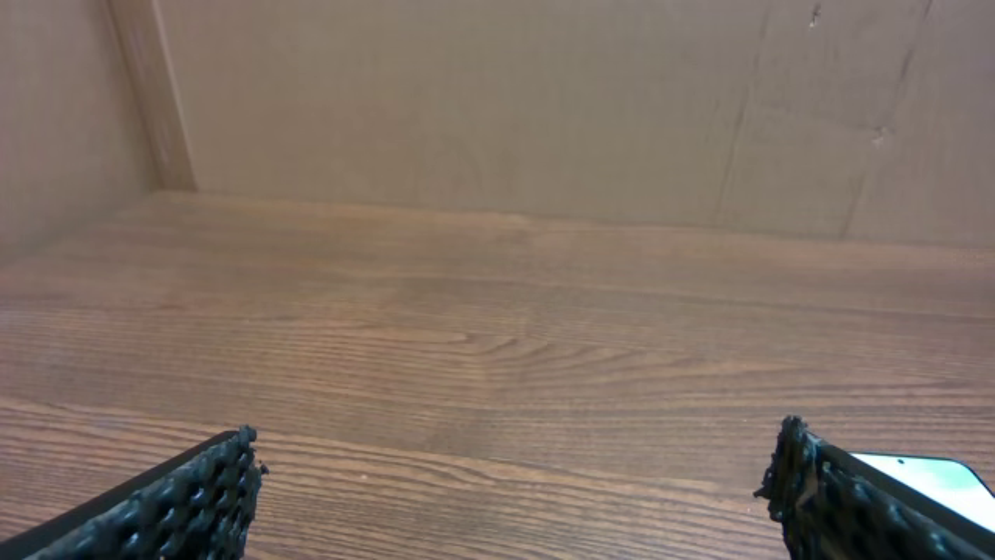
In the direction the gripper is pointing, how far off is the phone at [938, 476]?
About 136 mm.

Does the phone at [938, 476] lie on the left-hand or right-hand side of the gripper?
Right.

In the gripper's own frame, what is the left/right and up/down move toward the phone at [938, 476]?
Right: 249 mm, down: 152 mm.

